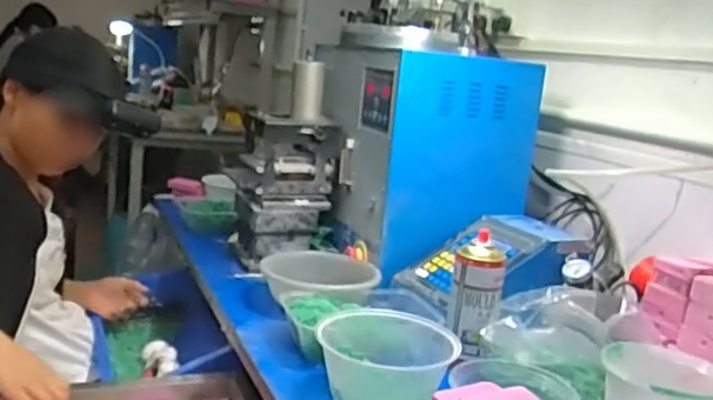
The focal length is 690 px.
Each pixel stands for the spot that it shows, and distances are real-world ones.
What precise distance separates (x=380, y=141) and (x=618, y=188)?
416 mm

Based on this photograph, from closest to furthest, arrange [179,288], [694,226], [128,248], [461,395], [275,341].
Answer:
[461,395]
[275,341]
[694,226]
[179,288]
[128,248]

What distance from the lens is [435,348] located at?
36.54 inches

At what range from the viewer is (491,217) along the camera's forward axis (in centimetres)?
115.4

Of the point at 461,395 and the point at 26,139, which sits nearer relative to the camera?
the point at 461,395

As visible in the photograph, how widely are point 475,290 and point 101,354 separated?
0.63 meters

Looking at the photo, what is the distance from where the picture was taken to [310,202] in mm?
1229

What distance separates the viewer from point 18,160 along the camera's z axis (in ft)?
3.52

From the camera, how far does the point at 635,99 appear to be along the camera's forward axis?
1.16 meters

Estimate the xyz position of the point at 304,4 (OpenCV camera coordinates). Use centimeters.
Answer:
(-19.2, -71.9, 253.8)

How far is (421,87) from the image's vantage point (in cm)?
106.7

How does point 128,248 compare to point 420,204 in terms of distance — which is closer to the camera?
point 420,204

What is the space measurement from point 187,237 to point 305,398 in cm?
65.7

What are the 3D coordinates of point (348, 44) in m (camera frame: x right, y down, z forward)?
(-0.014, -0.280, 1.242)

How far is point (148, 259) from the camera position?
1730 mm

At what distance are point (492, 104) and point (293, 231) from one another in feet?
1.34

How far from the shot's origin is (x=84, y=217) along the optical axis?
8.987ft

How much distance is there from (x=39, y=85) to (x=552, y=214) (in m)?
0.90

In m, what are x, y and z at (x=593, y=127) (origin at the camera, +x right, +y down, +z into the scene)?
(0.423, -0.129, 1.234)

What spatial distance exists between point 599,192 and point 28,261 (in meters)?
0.93

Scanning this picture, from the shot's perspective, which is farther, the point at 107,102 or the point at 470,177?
the point at 470,177

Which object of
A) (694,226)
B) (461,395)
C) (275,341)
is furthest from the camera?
(694,226)

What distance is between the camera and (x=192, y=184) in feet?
5.28
